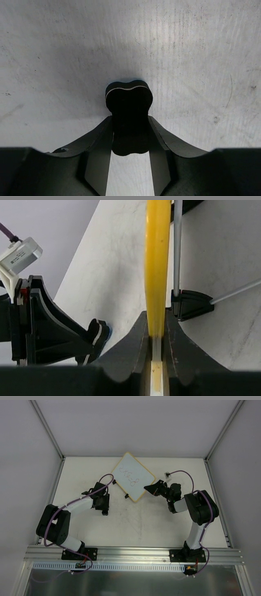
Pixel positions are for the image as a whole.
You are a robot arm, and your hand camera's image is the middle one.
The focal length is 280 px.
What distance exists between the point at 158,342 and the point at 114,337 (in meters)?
0.29

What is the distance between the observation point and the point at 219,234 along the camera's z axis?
27.9 centimetres

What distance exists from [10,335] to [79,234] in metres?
0.48

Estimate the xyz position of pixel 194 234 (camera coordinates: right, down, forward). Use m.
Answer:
(0.076, -0.075, 0.316)

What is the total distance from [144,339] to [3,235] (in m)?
0.70

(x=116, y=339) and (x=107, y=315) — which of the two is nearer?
(x=116, y=339)

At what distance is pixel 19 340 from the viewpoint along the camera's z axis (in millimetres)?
345

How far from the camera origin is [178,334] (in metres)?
0.11

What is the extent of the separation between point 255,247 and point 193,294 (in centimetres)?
7.0

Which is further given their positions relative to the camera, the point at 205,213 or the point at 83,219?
the point at 83,219

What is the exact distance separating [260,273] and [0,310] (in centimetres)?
29.6

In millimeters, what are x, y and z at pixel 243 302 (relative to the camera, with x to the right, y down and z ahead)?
(96, 4, 225)

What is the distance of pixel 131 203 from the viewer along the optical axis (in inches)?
20.50

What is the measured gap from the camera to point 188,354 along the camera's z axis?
0.294 ft

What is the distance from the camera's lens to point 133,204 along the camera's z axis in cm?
50.9

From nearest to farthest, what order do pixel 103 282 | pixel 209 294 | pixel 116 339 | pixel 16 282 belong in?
1. pixel 209 294
2. pixel 16 282
3. pixel 116 339
4. pixel 103 282

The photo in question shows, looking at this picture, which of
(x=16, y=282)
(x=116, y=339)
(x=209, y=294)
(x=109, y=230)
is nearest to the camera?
(x=209, y=294)

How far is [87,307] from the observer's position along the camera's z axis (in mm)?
523

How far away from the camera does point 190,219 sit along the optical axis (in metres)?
0.33

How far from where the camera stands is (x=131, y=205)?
0.51 meters

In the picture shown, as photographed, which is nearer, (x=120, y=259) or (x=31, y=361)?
(x=31, y=361)

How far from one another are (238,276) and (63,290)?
538 mm

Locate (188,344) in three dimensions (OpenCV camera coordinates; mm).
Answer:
(21, 17, 99)
